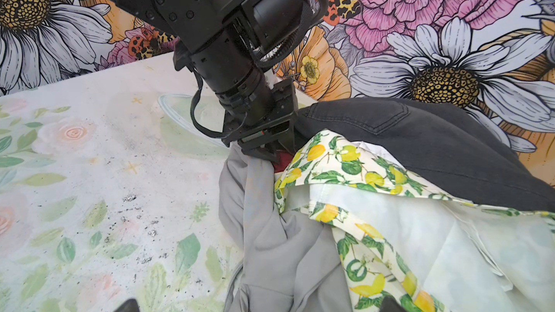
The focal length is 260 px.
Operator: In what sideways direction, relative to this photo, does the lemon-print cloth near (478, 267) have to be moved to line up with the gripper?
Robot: Left.
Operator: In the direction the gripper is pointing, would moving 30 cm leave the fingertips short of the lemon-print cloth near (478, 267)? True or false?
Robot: False.
